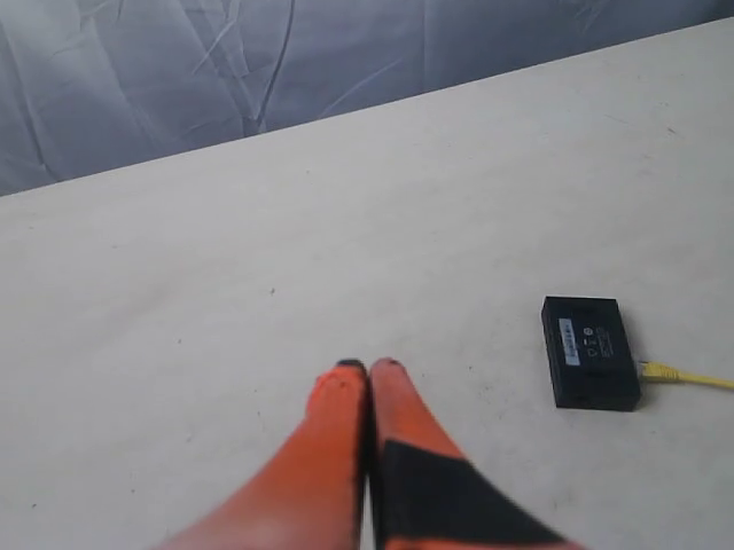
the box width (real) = 0.057 meters
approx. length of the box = 0.084 meters
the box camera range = 0.405 meters
